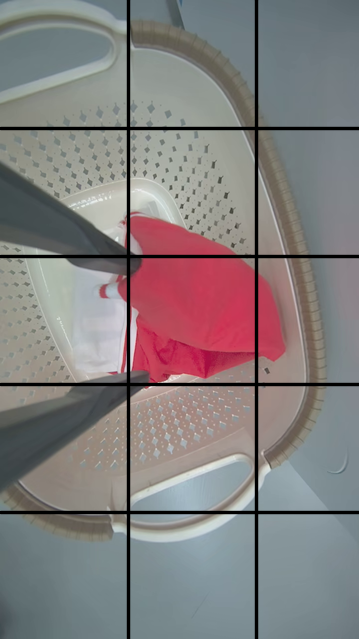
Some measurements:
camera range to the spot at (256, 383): 0.176m
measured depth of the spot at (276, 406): 0.157m
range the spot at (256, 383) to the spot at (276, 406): 0.023m
